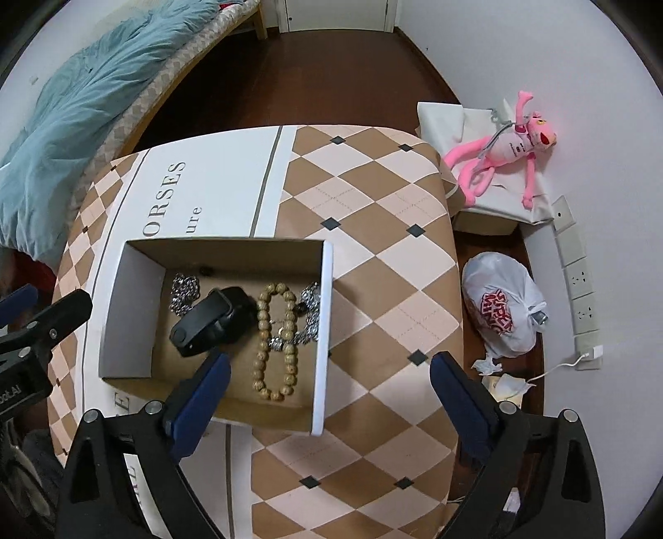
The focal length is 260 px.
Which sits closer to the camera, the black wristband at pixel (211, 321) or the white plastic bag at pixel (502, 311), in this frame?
black wristband
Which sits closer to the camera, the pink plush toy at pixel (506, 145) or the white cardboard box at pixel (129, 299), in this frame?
white cardboard box
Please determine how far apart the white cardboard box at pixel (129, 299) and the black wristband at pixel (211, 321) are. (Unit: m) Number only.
0.093
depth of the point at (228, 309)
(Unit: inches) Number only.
6.7
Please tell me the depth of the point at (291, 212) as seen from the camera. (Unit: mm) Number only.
245
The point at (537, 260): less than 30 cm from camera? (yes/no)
no
